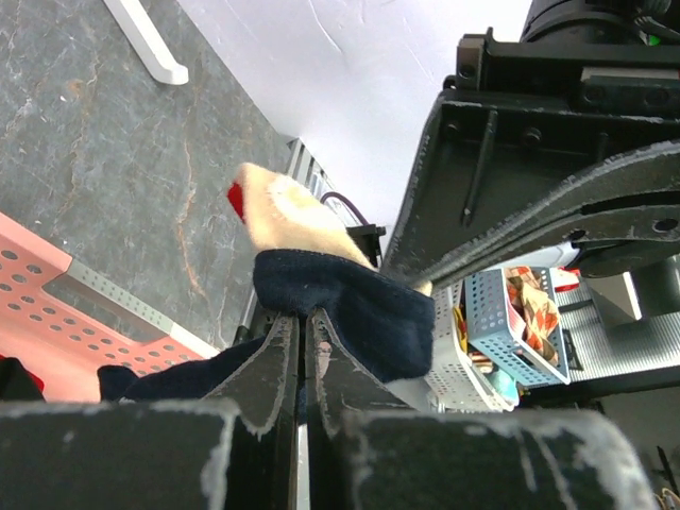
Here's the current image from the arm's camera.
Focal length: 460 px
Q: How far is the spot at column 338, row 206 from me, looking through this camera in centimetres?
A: 82.0cm
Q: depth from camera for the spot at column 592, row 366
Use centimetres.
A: 377.5cm
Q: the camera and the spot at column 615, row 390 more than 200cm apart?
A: yep
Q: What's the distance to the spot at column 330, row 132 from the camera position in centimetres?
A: 75.5cm
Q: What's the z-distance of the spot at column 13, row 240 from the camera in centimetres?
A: 23.1cm
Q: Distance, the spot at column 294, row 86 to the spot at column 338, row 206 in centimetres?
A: 21.9cm
